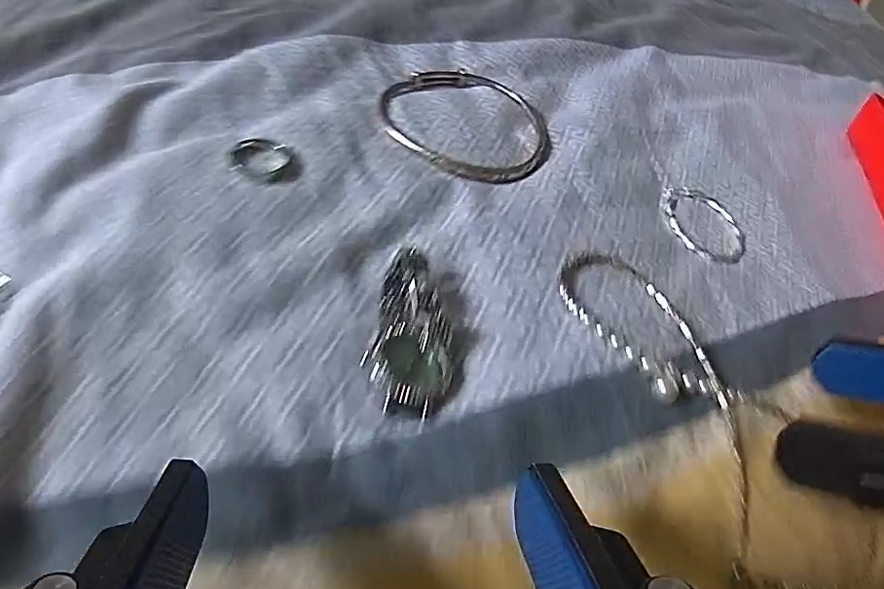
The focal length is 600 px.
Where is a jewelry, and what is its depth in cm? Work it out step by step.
Position in the image: (422, 82)
Edges: (380, 96), (548, 152)
Size in the image = √((548 − 380)² + (152 − 96)²) = 177 px
True size ≈ 7.3 cm
Depth = focal length × true size ÷ size in the image = 600 × 7.3 ÷ 177 = 24.7 cm
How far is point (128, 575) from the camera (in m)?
0.078
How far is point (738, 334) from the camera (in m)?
0.189
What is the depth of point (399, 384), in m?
0.163
